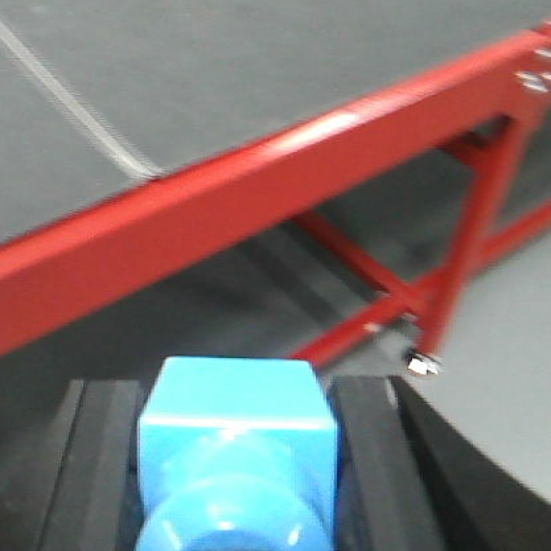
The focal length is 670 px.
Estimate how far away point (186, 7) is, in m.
0.899
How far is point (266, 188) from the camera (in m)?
0.682
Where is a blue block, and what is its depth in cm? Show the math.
Pixel: (235, 432)
Edges: (138, 468), (335, 474)
Apparent span = √((335 − 138)² + (474 − 468)²) = 197 px
Physical span ≈ 3.0 cm
Depth = focal length × physical span / apparent span = 670 × 3.0 / 197 = 10.2 cm
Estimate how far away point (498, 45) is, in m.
0.825
